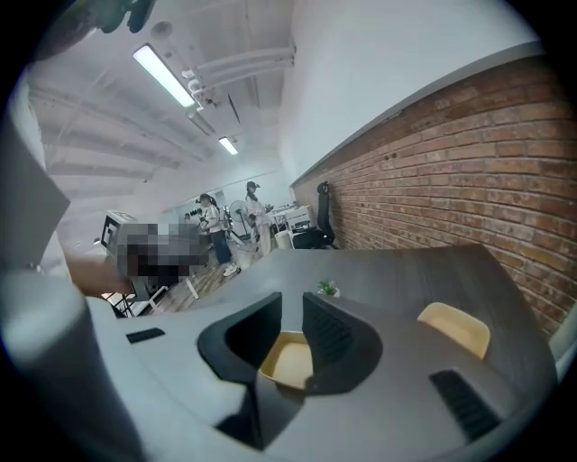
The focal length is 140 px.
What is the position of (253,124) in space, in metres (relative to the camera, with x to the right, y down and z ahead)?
(-1.024, -2.611, 2.917)

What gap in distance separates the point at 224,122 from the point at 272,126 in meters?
1.338

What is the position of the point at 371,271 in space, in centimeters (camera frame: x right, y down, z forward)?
(30.2, 17.0, 47.1)

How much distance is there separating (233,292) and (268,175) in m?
4.673

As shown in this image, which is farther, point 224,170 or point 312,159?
point 224,170

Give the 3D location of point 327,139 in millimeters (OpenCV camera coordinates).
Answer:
(330, -857, 1172)

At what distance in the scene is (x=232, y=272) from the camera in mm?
2470

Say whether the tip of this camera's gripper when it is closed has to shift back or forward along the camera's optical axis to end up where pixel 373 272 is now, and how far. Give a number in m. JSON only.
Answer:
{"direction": "forward", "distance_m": 0.349}

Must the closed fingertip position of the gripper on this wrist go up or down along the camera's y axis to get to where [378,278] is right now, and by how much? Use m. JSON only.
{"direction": "down", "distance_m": 0.129}

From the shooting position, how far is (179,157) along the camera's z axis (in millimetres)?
3450

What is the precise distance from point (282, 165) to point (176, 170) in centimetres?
406.4

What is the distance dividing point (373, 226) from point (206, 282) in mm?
2894

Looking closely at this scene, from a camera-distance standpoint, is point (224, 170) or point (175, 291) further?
point (224, 170)

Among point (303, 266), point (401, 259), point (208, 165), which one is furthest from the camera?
point (208, 165)

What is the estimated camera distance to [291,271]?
644mm

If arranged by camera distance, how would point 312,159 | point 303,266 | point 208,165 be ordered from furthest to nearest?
point 208,165 > point 312,159 > point 303,266

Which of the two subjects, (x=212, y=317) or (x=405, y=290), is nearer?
(x=212, y=317)

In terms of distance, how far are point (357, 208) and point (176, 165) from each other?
580.7 cm

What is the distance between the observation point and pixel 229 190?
4.515 m

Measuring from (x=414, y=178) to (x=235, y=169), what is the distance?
504.8 centimetres

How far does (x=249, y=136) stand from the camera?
3.489 m

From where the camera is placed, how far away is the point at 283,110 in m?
2.232

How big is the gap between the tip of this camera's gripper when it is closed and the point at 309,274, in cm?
50.0

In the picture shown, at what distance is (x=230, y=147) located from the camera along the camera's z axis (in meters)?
3.285

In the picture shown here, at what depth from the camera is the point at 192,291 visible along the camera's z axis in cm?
173.0

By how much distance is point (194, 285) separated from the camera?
7.329 feet

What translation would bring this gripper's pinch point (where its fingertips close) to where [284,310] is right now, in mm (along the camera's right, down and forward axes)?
(-25, 227, 305)
